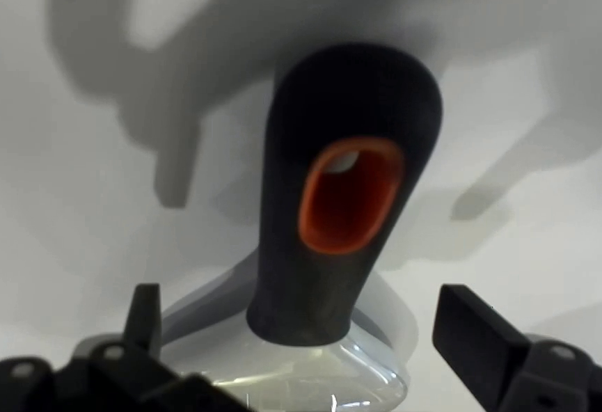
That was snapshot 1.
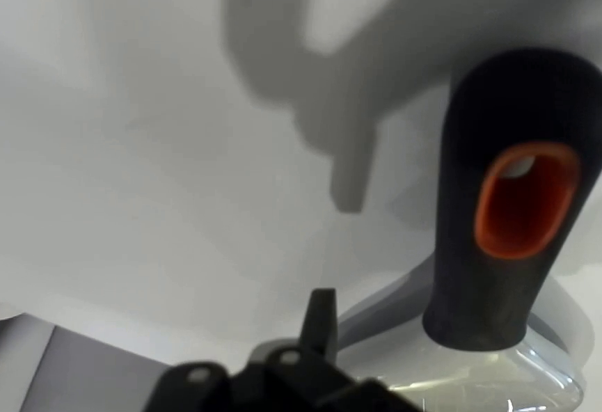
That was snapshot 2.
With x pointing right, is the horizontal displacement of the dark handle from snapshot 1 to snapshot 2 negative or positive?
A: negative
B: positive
B
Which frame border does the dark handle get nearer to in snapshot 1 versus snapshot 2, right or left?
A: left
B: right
A
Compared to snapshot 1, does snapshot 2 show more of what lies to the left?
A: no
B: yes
B
